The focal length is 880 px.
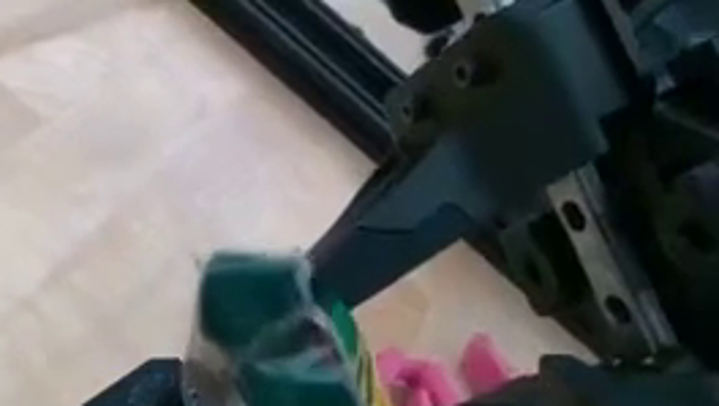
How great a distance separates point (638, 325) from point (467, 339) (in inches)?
10.79

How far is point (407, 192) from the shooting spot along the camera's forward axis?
151 millimetres

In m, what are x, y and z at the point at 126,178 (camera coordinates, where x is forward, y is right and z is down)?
(0.365, -0.098, -0.010)

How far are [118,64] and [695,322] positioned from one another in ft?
1.019

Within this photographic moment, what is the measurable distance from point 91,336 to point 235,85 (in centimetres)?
19.1

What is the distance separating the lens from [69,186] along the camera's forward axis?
0.341 m

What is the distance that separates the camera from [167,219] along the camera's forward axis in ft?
1.196

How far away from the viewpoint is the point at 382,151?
0.491 m

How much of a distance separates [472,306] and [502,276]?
4.6 cm

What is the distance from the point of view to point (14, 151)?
33.4cm

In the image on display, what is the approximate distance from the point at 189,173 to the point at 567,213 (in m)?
0.245

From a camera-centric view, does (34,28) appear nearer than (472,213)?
No

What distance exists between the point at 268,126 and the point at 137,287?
14.7 centimetres

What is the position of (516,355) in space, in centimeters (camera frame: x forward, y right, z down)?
(46.1, 7.9, 7.9)

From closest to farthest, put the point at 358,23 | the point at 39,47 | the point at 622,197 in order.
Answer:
the point at 622,197 → the point at 39,47 → the point at 358,23

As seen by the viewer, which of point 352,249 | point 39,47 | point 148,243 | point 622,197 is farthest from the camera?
point 39,47

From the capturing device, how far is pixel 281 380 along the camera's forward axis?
8.1 cm

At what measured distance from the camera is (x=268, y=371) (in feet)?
0.268

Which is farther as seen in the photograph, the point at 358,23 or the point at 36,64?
the point at 358,23

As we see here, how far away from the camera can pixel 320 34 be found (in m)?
0.523

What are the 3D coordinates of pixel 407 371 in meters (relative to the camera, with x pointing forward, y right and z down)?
(0.378, 0.019, 0.072)

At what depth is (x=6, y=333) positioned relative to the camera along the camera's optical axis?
0.282 m

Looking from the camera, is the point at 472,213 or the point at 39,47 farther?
the point at 39,47
